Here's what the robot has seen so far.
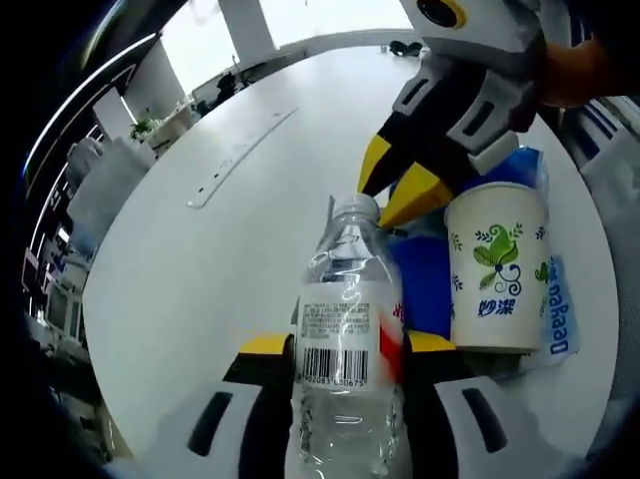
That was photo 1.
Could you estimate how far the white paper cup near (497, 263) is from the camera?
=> Roughly 3.0 inches from the viewpoint.
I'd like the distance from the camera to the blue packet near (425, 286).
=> 5.2 inches from the camera.
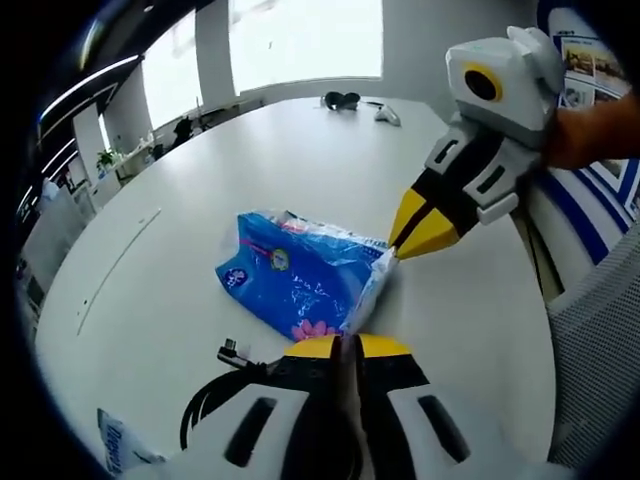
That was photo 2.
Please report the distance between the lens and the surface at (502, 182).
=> I'd say 4.0 inches.
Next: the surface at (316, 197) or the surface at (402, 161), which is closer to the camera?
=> The surface at (316, 197) is nearer.
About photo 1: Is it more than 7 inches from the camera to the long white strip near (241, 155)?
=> Yes.
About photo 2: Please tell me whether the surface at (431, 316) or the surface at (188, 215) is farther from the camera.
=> It's the surface at (188, 215).
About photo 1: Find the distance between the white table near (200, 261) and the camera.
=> Looks like 7.7 inches.
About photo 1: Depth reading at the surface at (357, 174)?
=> Maybe 8.5 inches.
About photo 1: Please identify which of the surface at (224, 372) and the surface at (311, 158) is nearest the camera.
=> The surface at (224, 372) sits closer.
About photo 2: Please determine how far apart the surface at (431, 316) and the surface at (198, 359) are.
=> Looks like 7.3 inches.
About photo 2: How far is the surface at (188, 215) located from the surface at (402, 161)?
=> I'd say 14.4 inches.
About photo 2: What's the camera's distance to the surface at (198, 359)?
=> Approximately 4.7 inches.
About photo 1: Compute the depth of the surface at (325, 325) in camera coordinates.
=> I'd estimate 3.4 inches.
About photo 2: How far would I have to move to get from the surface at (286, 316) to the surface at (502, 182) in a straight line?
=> That's roughly 6.8 inches.
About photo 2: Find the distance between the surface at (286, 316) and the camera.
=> Around 5.6 inches.
